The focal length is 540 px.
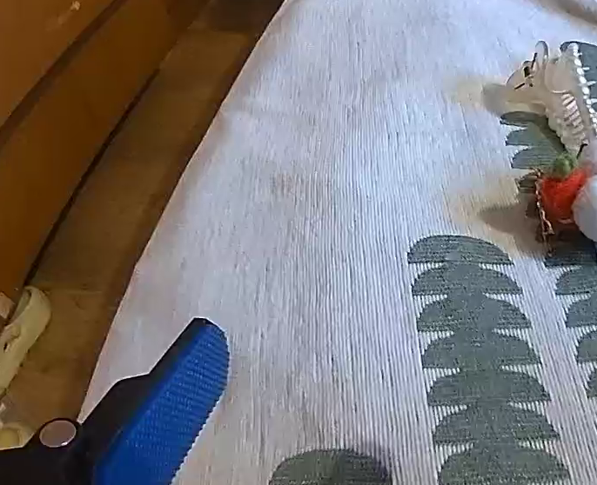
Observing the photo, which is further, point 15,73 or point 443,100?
point 15,73

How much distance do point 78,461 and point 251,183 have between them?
24.2 centimetres

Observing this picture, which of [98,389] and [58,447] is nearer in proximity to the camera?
[58,447]

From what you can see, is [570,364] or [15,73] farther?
[15,73]

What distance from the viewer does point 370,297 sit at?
9.01 inches

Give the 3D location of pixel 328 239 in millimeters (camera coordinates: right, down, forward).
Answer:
(14, -1, 256)

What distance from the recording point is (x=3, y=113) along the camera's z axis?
0.703 meters

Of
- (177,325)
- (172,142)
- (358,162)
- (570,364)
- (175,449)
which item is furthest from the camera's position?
(172,142)

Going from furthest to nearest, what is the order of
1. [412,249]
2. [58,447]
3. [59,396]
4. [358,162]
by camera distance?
[59,396] > [358,162] > [412,249] > [58,447]

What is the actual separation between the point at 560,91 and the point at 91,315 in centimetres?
82.8

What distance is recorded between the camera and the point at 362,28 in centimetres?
38.9

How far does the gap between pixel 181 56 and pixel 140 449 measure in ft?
4.670

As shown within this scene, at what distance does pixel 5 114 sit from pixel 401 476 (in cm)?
76.3

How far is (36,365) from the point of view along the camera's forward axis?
841mm

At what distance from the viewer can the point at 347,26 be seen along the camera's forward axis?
1.313 feet

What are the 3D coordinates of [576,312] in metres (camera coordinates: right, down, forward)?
(0.113, 0.032, 0.201)

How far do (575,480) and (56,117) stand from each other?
0.928 metres

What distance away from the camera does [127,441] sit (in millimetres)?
83

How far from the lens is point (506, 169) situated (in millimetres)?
261

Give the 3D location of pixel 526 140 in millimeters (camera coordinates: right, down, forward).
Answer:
(124, -55, 271)

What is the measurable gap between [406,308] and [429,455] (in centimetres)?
6.5

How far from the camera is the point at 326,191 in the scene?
0.909 ft

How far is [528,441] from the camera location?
0.174 metres
